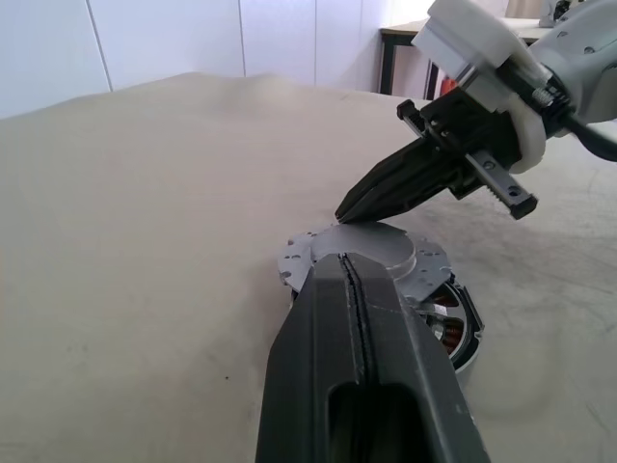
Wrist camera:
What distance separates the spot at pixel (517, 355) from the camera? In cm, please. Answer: 16.1 centimeters
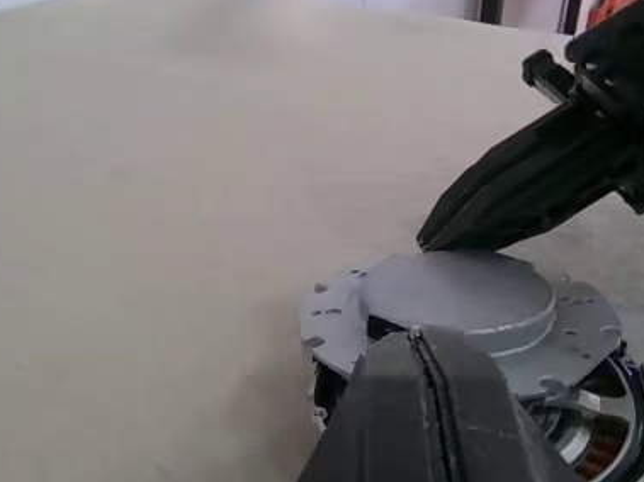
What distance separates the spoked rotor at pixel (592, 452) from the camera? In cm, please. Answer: 14.5 centimeters
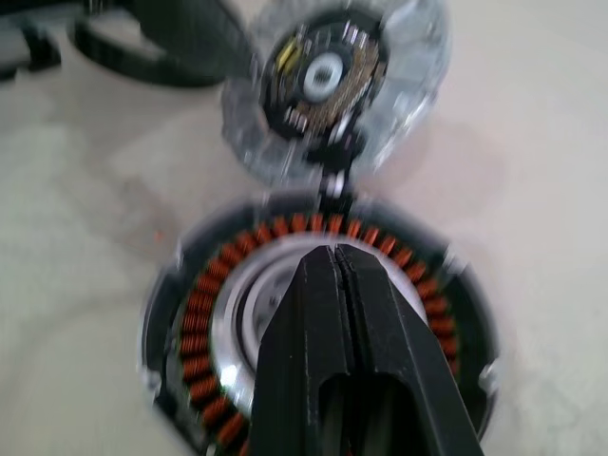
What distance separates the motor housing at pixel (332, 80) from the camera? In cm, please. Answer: 13.5 centimeters
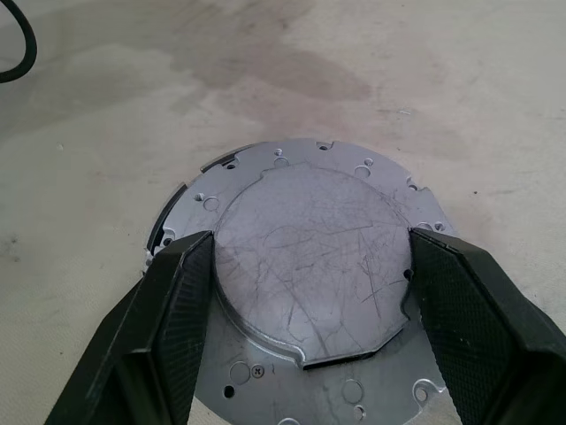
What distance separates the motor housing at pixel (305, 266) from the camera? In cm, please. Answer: 9.5 centimeters
